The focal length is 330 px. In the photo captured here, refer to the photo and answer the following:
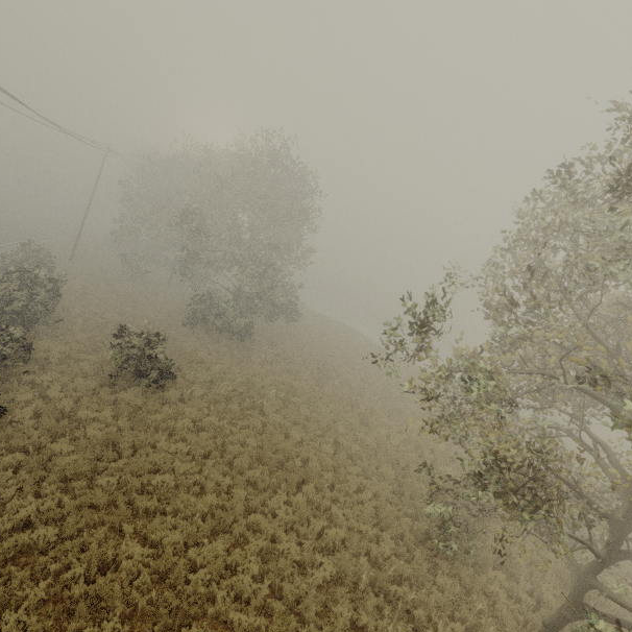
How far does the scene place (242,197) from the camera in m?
23.6

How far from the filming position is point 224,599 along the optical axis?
781 centimetres

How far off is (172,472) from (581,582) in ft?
37.5

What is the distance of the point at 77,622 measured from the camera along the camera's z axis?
6494 millimetres

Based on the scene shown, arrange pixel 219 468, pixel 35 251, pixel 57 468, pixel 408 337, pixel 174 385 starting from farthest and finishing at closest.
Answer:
pixel 408 337
pixel 35 251
pixel 174 385
pixel 219 468
pixel 57 468

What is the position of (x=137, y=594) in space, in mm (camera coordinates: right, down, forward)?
(-3817, 5958, 7122)

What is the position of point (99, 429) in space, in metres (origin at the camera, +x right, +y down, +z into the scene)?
(-7.61, 3.98, 11.76)

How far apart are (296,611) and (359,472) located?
20.6 feet

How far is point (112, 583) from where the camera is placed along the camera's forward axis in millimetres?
7150

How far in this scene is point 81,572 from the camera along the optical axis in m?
7.13

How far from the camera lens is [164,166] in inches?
1191

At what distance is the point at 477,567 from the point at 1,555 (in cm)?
1289

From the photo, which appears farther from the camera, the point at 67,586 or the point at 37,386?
the point at 37,386

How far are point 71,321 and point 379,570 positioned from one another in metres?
20.2

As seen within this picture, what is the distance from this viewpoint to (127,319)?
2258 centimetres

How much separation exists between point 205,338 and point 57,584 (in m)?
17.3

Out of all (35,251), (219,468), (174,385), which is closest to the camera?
(219,468)

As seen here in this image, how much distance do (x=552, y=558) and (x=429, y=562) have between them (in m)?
5.69

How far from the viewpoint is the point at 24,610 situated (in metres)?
6.55

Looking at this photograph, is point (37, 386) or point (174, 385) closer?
point (37, 386)

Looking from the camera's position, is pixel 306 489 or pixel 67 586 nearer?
pixel 67 586

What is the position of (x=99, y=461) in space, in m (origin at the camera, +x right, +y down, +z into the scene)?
(-6.91, 4.65, 10.67)
